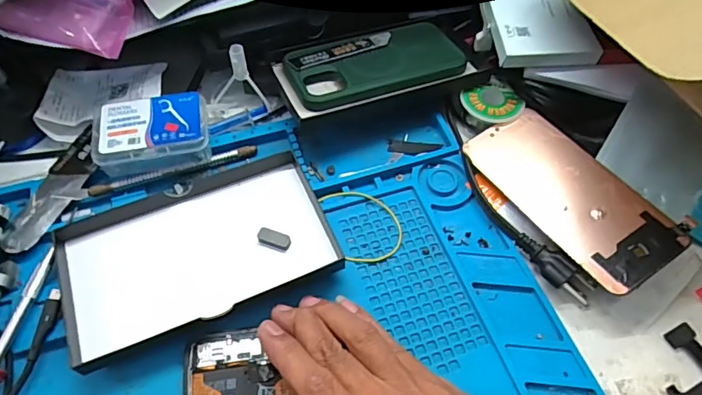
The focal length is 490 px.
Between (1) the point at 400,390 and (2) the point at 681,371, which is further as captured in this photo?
(2) the point at 681,371

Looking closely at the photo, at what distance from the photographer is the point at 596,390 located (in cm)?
30.4

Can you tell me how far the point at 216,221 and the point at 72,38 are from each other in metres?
0.167

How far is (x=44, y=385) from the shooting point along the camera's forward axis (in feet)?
0.989

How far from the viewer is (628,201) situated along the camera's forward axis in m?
0.352

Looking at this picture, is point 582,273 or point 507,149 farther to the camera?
point 507,149

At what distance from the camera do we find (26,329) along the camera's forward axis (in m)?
0.313

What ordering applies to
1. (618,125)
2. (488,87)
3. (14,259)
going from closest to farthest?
(14,259) < (618,125) < (488,87)

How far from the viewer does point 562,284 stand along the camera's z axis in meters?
0.330

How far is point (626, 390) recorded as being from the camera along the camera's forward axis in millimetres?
311

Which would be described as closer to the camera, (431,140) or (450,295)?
(450,295)

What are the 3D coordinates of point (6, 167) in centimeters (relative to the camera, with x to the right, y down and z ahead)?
(-27.4, -2.4, 38.8)

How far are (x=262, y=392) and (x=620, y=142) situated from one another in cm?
31.7

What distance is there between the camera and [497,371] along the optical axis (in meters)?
0.312

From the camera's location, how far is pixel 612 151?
377mm

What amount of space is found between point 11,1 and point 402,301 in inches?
13.71

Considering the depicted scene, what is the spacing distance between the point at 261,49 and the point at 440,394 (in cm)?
31.0

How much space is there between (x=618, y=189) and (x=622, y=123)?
5.8cm

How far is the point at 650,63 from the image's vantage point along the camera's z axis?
0.285m

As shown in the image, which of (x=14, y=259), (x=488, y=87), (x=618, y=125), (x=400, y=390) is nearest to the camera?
(x=400, y=390)

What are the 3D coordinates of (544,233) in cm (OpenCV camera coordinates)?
(13.9, 2.6, 35.1)

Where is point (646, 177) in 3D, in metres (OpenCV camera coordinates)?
(0.223, -0.015, 0.369)

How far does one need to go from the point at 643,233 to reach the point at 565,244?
0.052 meters
